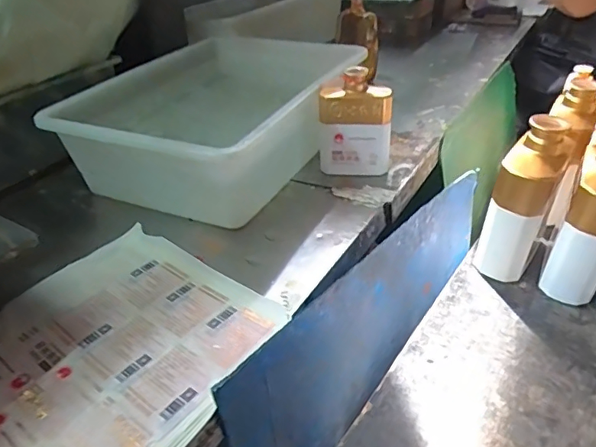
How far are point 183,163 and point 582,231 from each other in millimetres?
496

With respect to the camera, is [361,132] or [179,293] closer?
[179,293]

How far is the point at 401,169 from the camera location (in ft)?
2.618

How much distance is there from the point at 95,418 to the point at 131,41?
1.982 ft

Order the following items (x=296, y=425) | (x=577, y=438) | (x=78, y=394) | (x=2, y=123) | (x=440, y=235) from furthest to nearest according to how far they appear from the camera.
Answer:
(x=440, y=235) > (x=2, y=123) > (x=296, y=425) > (x=78, y=394) > (x=577, y=438)

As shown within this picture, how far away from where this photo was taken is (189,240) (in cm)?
67.2

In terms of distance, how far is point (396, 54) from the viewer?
1261 millimetres

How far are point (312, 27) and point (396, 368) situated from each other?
909 mm

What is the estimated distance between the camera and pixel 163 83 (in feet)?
2.648

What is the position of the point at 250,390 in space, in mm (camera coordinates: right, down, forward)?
(-47, 165, 484)

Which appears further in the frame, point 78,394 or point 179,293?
point 179,293

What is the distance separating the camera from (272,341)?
49.1 centimetres

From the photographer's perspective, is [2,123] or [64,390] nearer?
[64,390]

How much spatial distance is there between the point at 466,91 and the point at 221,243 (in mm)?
663

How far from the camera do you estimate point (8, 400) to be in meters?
0.480

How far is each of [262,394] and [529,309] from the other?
0.961 ft

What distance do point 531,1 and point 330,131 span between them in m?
1.265

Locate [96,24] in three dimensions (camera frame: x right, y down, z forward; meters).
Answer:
(-0.275, -0.272, 0.676)

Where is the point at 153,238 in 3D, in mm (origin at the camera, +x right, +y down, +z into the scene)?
(-194, 20, 664)

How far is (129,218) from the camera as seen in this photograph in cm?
68.9

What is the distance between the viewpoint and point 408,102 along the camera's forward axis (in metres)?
1.002

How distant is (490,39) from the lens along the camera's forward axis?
1.308 meters

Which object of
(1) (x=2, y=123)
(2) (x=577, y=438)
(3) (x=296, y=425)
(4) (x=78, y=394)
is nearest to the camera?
(2) (x=577, y=438)
